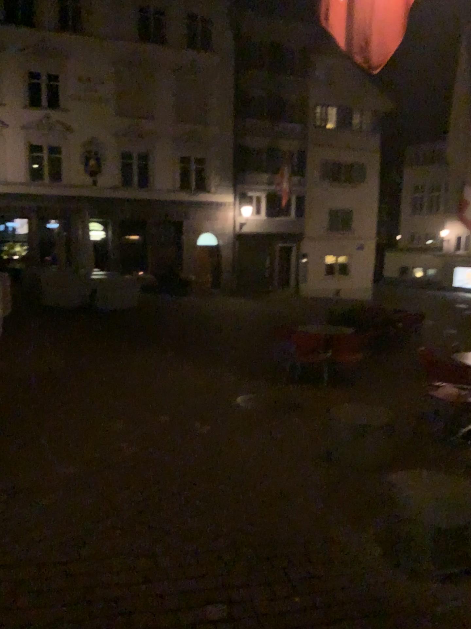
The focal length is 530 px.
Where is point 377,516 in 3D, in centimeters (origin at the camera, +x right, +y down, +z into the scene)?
(89, 129, 327)

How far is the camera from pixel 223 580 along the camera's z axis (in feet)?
8.42

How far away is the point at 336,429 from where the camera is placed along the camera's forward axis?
4934mm

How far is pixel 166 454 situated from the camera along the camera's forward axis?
4.11 meters

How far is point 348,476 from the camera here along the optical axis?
386cm

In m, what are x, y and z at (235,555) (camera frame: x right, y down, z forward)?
(0.01, 1.31, 2.78)

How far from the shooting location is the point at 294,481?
12.4 feet

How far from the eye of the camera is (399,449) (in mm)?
4328

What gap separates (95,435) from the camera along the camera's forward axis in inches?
173

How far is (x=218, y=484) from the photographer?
364 cm

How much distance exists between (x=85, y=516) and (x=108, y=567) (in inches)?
20.6

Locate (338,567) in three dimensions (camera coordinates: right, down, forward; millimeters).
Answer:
(539, 1346, 2729)

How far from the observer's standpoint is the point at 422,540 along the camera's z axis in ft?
8.85

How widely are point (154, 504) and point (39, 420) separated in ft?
6.04
